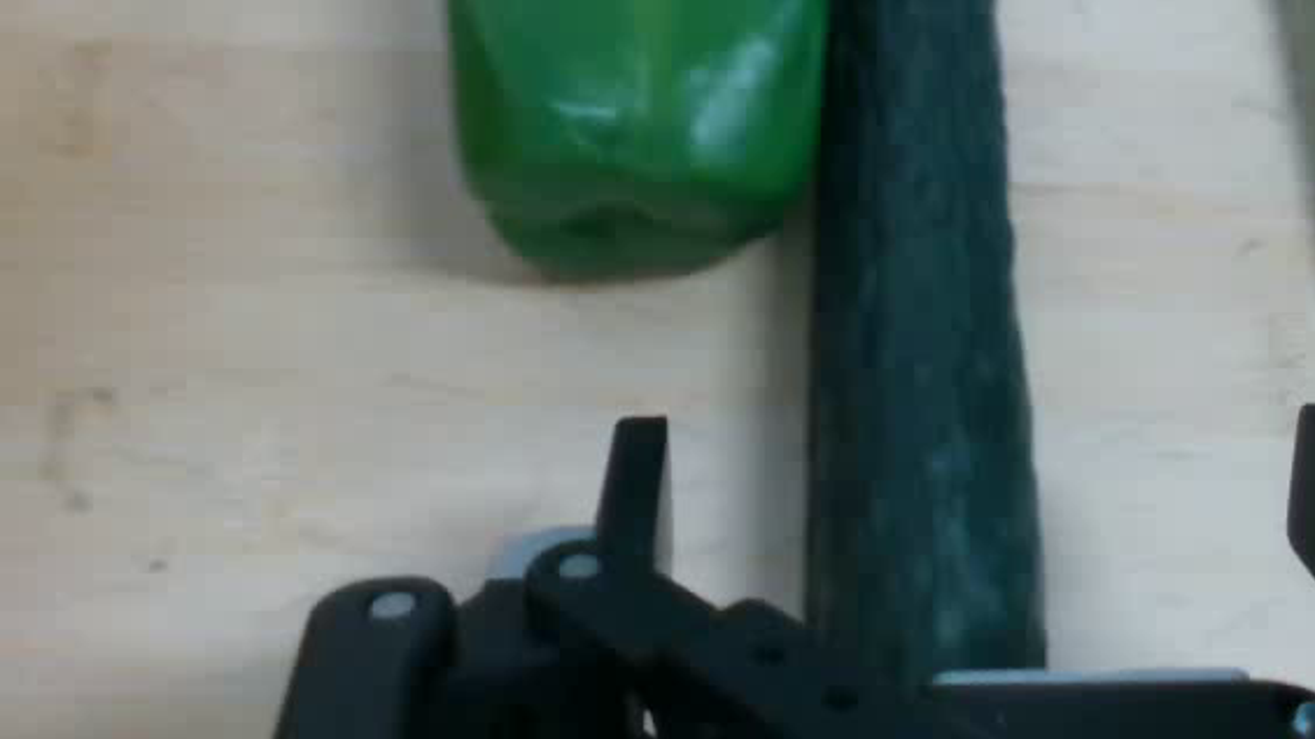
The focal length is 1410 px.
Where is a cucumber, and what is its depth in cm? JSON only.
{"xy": [924, 539], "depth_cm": 21.2}
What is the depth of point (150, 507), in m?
0.24
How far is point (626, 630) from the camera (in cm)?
12.7
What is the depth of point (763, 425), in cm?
24.9
